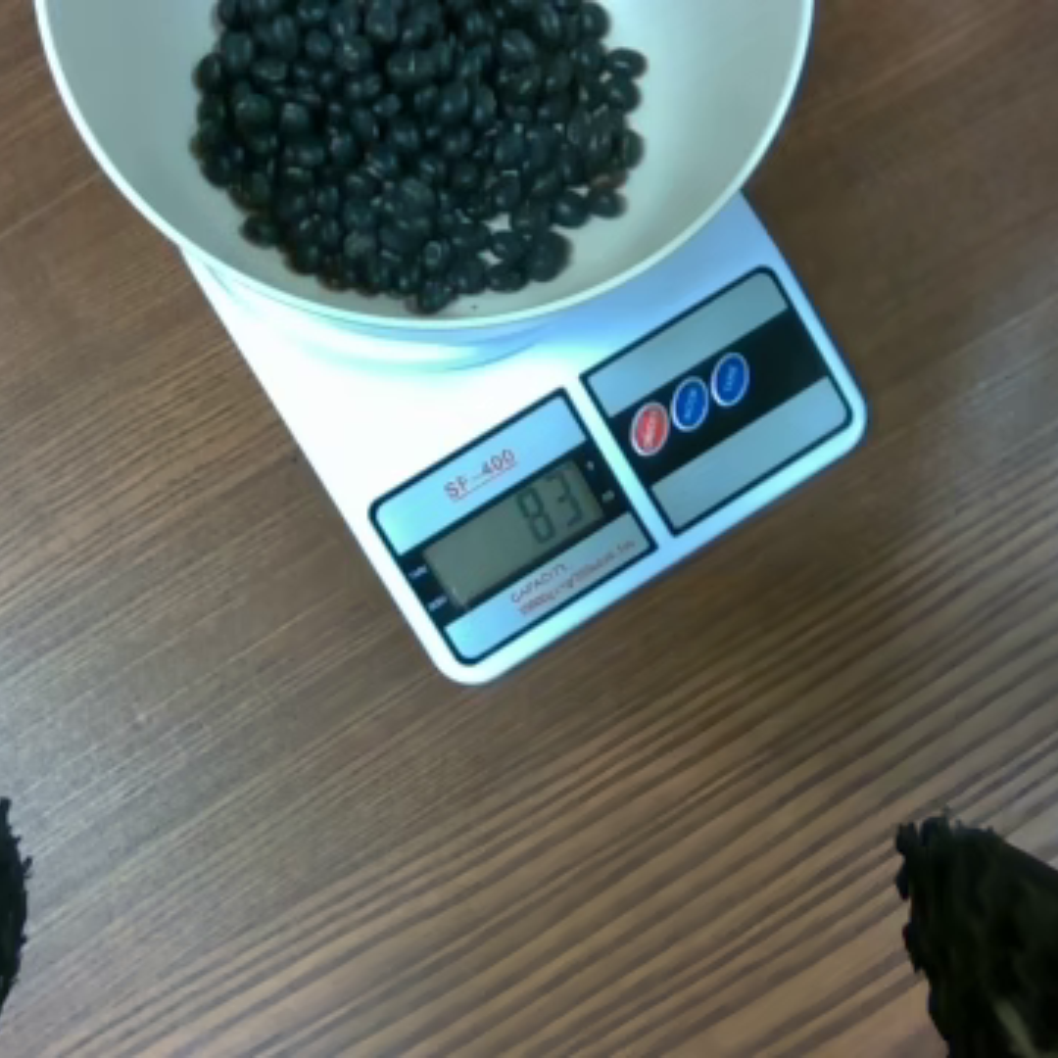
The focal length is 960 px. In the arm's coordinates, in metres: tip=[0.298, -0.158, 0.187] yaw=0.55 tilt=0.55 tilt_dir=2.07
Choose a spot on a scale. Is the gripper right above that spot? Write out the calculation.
Scale: at (533, 471)
Going straight down, the gripper lands at: (465, 704)
Gap right in the image ≈ 0.018 m
Gap up in the image ≈ 0.068 m
Image right, in the arm's axes = (cos(yaw), sin(yaw)) = (cos(0.55), sin(0.55)) = (0.853, 0.523)
Image up, in the arm's axes = (-sin(yaw), cos(yaw)) = (-0.523, 0.853)
Move = gap right × image right + gap up × image up = 0.018 × (0.853, 0.523) + 0.068 × (-0.523, 0.853) = (-0.020, 0.067) m
New position = tip + move = (0.298, -0.158) + (-0.020, 0.067) = (0.278, -0.091) m
Distance to move = √((-0.020)² + 0.067²) = 0.070 m
Lined up (within 0.02 m)? 0.070 ≥ 0.02, so no
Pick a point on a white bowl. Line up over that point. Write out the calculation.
White bowl: at (724, 45)
Going straight down, the gripper lands at: (465, 704)
Gap right in the image ≈ 0.063 m
Gap up in the image ≈ 0.169 m
Image right, in the arm's axes = (cos(yaw), sin(yaw)) = (cos(0.55), sin(0.55)) = (0.853, 0.523)
Image up, in the arm's axes = (-sin(yaw), cos(yaw)) = (-0.523, 0.853)
Move = gap right × image right + gap up × image up = 0.063 × (0.853, 0.523) + 0.169 × (-0.523, 0.853) = (-0.035, 0.177) m
New position = tip + move = (0.298, -0.158) + (-0.035, 0.177) = (0.263, 0.019) m
Distance to move = √((-0.035)² + 0.177²) = 0.180 m
Lined up to begin with (within 0.02 m)? 0.180 ≥ 0.02, so no
